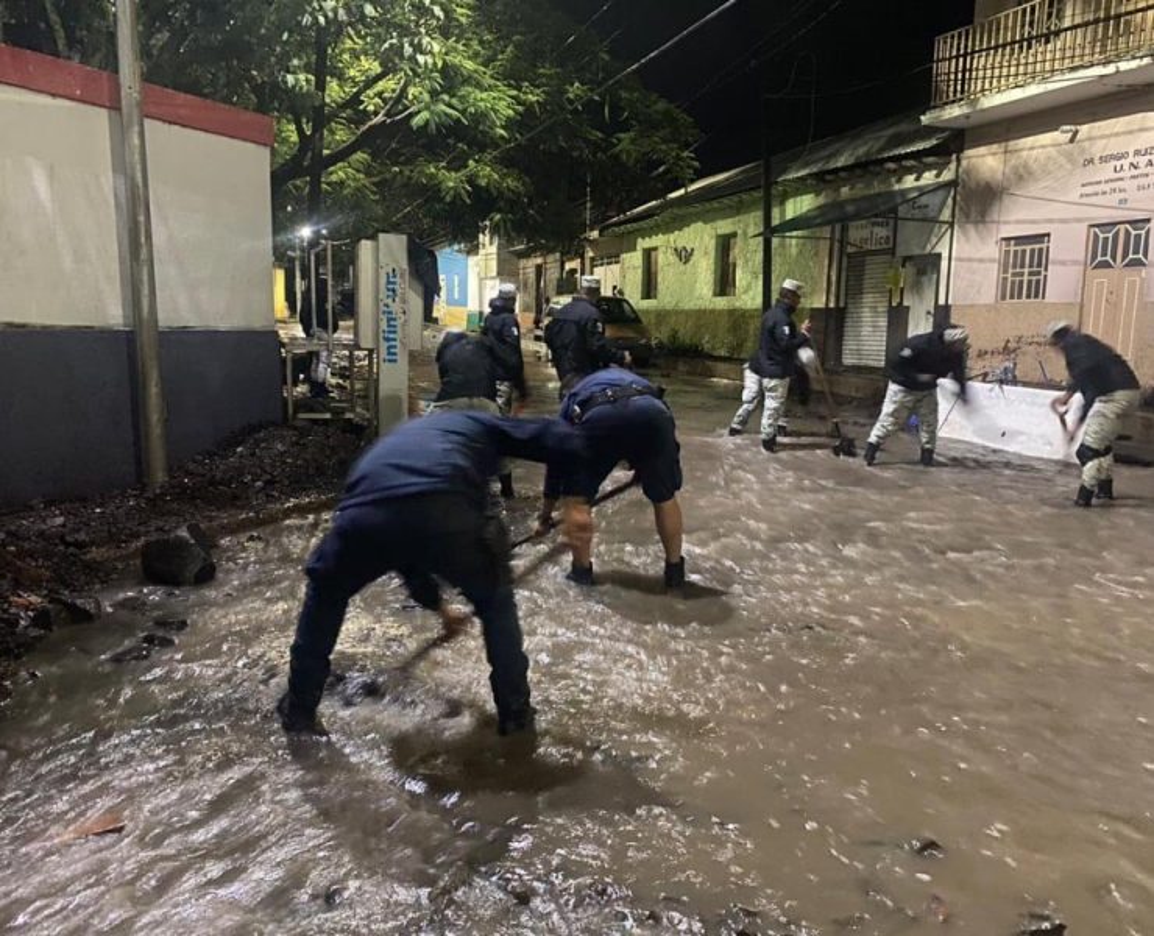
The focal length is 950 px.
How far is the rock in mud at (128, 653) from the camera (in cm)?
448.0
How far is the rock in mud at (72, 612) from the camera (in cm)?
484.0
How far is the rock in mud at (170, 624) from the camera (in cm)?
487.1
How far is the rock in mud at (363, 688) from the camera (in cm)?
407.6
